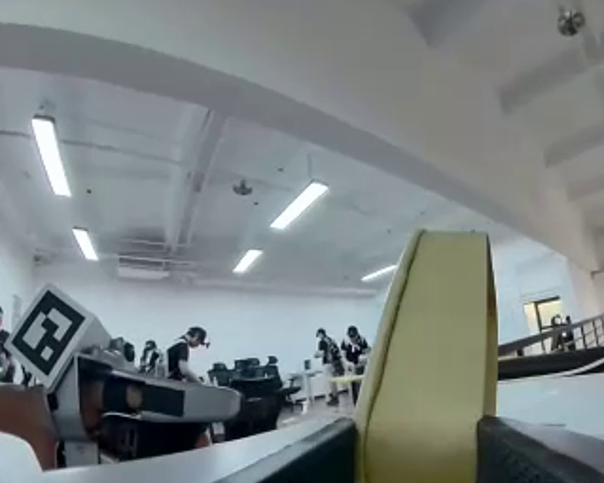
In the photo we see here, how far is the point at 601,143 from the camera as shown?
2.600 m

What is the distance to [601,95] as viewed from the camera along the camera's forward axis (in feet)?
6.949

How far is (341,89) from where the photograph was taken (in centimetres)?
144.4

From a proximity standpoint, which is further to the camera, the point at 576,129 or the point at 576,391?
the point at 576,129

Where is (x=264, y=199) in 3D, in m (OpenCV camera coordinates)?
(-0.637, -0.690, 5.075)

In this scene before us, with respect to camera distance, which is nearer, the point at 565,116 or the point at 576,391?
the point at 576,391

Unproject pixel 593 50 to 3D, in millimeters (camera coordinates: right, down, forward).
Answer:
(2749, -2243, 1721)

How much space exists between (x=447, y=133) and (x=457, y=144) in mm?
122

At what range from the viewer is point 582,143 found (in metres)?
2.811

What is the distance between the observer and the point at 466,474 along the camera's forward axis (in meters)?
0.064

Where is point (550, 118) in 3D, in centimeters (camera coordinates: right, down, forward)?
(307.3, -181.4, 273.4)

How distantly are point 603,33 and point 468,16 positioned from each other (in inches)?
62.49

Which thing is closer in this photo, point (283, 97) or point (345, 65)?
point (283, 97)

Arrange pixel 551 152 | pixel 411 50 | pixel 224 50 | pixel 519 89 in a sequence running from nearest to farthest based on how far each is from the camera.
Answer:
pixel 224 50 < pixel 411 50 < pixel 519 89 < pixel 551 152

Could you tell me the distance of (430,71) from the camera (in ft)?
6.708

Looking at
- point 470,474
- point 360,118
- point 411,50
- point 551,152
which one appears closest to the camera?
point 470,474

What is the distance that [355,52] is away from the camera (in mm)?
1604

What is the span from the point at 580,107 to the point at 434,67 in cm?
238.9

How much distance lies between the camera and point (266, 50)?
1.284m

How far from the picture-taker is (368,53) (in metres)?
1.664

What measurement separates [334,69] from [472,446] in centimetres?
171.3

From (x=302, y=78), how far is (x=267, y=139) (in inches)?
97.34

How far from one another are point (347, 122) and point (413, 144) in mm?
495
